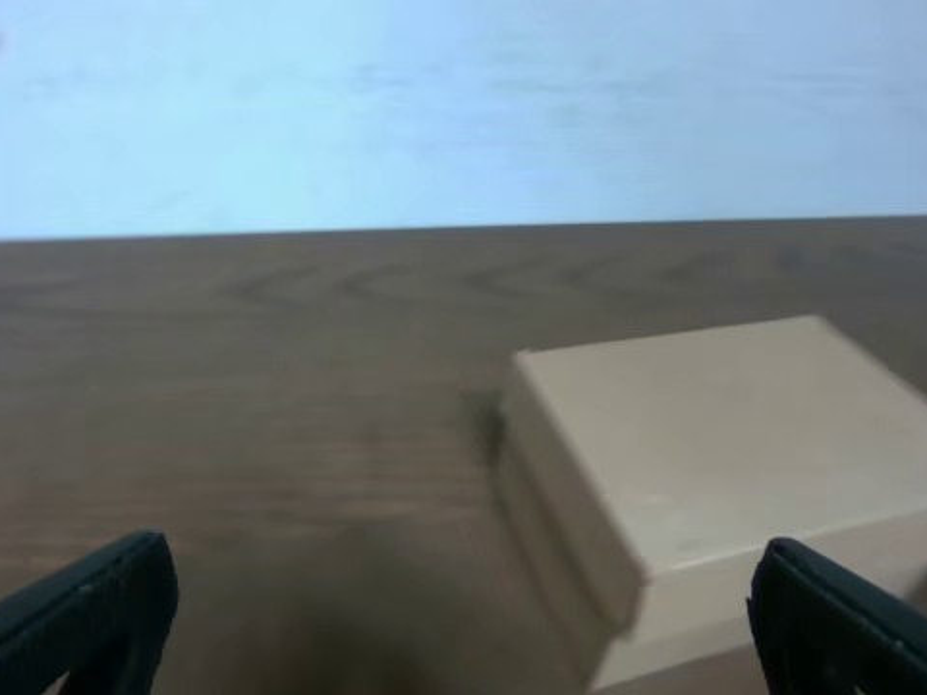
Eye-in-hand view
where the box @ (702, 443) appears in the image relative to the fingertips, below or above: above
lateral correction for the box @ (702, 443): right
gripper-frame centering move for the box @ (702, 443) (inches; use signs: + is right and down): 4.2, 3.4
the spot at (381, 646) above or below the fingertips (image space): below
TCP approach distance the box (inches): 6.3
